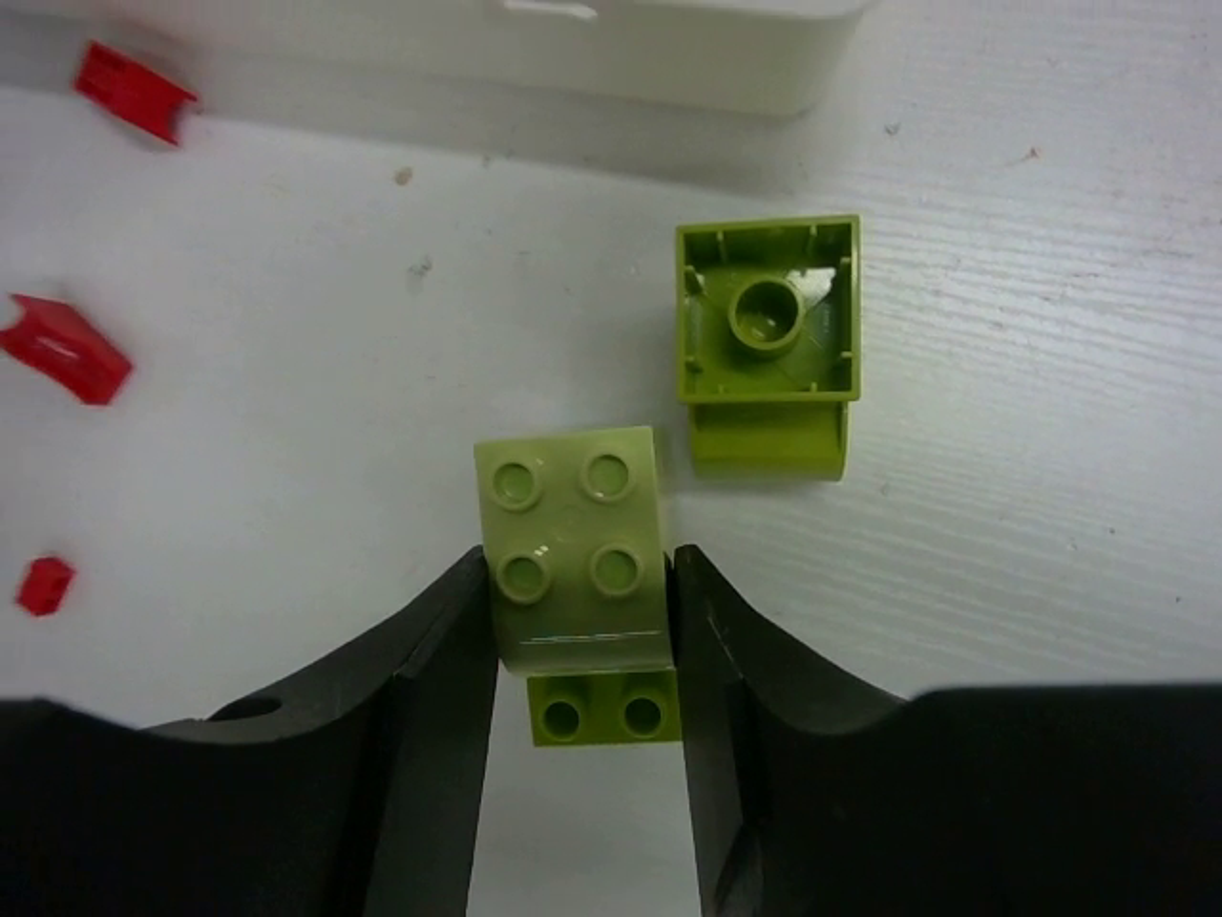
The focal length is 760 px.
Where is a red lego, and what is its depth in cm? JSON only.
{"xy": [121, 85], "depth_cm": 20.5}
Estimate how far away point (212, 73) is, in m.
0.22
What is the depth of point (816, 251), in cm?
13.1
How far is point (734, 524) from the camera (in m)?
0.19
